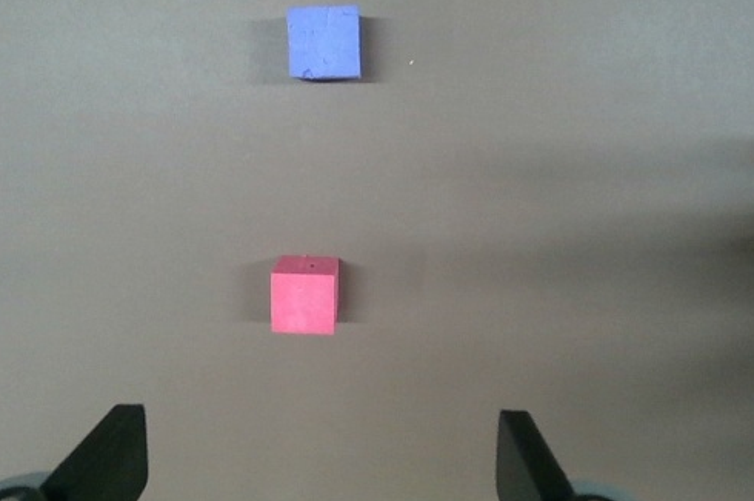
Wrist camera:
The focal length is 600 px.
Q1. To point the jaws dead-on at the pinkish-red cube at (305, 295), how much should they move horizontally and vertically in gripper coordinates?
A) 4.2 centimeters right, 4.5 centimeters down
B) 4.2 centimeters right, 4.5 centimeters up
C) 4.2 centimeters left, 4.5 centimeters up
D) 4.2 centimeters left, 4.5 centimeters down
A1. D) 4.2 centimeters left, 4.5 centimeters down

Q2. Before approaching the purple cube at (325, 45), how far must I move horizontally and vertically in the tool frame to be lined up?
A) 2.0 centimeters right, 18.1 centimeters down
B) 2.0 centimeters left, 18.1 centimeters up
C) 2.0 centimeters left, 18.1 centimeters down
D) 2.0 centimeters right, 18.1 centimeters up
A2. B) 2.0 centimeters left, 18.1 centimeters up

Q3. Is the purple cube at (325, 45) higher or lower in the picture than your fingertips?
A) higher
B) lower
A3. A) higher

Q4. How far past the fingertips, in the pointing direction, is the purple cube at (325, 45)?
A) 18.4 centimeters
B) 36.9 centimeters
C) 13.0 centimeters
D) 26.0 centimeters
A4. B) 36.9 centimeters

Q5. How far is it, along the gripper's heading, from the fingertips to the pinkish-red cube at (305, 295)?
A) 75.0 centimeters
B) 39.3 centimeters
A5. B) 39.3 centimeters

